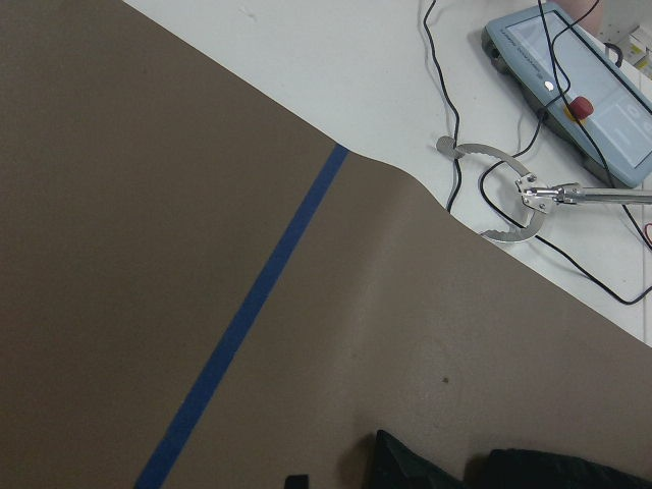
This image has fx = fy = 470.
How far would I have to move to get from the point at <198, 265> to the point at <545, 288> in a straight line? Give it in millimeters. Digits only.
248
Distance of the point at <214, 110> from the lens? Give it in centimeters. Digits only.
30.1
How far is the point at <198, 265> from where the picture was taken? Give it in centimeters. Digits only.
25.1
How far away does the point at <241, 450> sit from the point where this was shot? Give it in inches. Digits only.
8.6
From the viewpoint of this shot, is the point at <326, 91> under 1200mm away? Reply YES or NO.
YES
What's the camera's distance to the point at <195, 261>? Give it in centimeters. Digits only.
25.1
